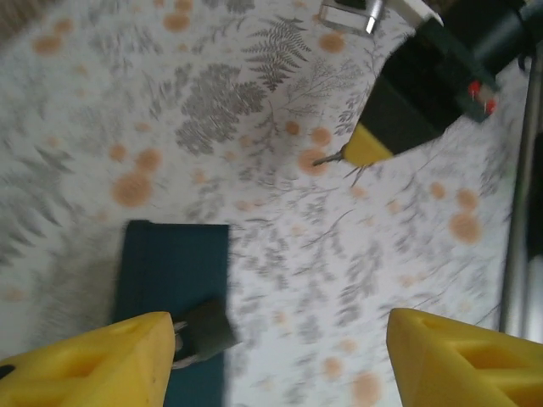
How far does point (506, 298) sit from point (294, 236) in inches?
9.78

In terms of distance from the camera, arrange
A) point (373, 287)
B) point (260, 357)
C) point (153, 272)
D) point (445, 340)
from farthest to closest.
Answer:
point (373, 287), point (260, 357), point (153, 272), point (445, 340)

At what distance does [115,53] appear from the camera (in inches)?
18.17

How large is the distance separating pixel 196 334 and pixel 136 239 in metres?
0.075

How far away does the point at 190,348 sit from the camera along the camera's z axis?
0.664 feet

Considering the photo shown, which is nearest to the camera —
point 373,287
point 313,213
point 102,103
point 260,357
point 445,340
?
point 445,340

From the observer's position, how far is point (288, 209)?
390 mm

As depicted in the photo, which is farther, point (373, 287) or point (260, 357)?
point (373, 287)

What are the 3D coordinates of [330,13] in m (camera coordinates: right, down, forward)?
(0.038, -0.128, 0.220)

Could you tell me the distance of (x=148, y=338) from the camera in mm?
77

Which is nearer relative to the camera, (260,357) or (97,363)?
(97,363)

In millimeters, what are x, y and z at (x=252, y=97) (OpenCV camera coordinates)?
(-30, -145, 451)

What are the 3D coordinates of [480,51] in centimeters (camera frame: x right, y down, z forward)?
(12.3, -9.1, 19.6)

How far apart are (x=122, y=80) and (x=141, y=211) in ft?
0.650

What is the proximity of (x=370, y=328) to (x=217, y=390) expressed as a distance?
19.4 centimetres

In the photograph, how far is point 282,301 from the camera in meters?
0.347

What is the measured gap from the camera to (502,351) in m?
0.068

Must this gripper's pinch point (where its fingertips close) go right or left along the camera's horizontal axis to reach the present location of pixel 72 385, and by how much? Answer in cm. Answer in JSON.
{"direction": "left", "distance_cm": 3.8}

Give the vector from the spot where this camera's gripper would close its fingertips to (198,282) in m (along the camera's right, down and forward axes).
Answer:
(-0.052, 0.018, 0.127)

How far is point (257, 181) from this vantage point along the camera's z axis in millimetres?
401

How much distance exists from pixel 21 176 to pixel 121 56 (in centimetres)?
21.0

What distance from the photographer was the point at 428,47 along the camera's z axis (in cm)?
19.4

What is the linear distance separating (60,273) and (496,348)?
382mm

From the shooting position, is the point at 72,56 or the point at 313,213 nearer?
the point at 313,213

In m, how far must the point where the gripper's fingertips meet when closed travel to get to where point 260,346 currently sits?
0.258

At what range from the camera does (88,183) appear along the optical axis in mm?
380

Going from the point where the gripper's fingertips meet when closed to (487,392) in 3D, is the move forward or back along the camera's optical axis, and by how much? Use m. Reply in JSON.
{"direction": "back", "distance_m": 0.040}
